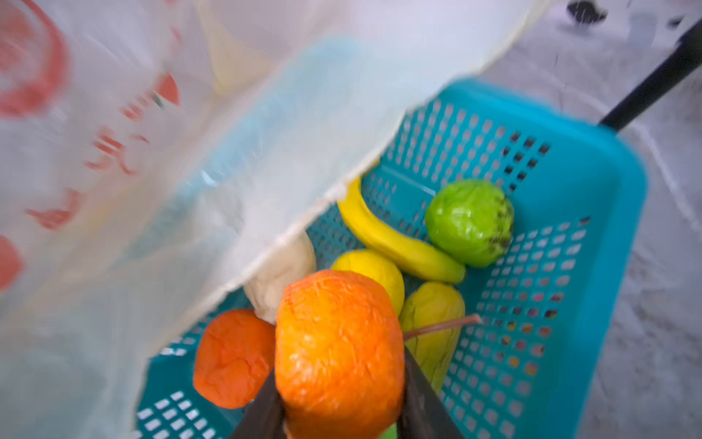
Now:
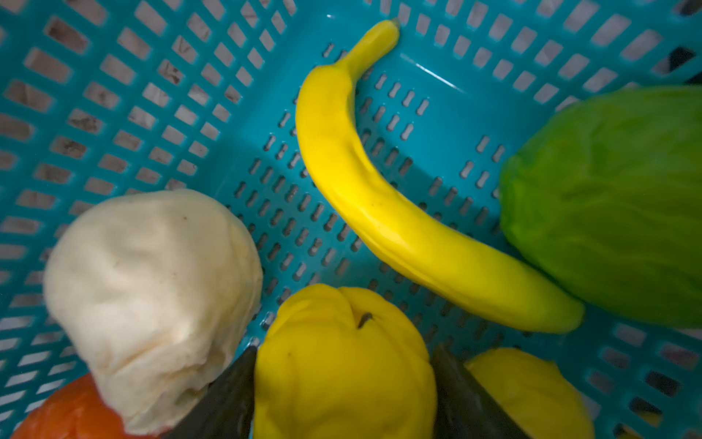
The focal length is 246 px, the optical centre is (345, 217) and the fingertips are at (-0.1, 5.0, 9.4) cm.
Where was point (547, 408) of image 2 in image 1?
[444, 298]
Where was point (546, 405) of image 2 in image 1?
[443, 297]
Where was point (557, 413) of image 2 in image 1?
[448, 299]
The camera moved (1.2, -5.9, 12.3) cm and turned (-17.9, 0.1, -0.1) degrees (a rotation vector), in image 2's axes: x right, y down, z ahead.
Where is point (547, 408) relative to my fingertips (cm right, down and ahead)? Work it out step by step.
In image 1: (444, 298)
Lens distortion: small
Corrected for the turn = (444, 298) rotated by (17.9, -0.1, 0.1) degrees = (438, 219)
Shift in y = 219 − 408 = -189 px
Pixels from centre = 219 − 217 = 2 px
Depth = (focal length × move down − pixels from centre × move ahead) ÷ shift = (246 × (-5.9) − 2 × 12.3) ÷ (-189) = (-1451.4 − 24.6) ÷ (-189) = -1476 ÷ (-189) = 7.8 cm
Right of the camera ≈ 6.4 cm
Down from the camera ≈ 5.7 cm
Offset = (right, down, depth) − fingertips = (6.4, 5.7, 7.8) − (-0.1, 5.0, 9.4) = (6.5, 0.7, -1.6) cm
Between the fingers? no
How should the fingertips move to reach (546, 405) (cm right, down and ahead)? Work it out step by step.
In image 1: (443, 297)
Lens distortion: small
Corrected for the turn = (443, 297) rotated by (17.9, -0.1, 0.1) degrees = (438, 218)
Shift in y = 218 − 405 = -187 px
Pixels from centre = 218 − 217 = 1 px
Depth = (focal length × move down − pixels from centre × move ahead) ÷ shift = (246 × (-5.9) − 1 × 12.3) ÷ (-187) = (-1451.4 − 12.3) ÷ (-187) = -1463.7 ÷ (-187) = 7.8 cm
Right of the camera ≈ 6.4 cm
Down from the camera ≈ 5.6 cm
Offset = (right, down, depth) − fingertips = (6.4, 5.6, 7.8) − (-0.1, 5.0, 9.4) = (6.5, 0.6, -1.6) cm
Between the fingers? no
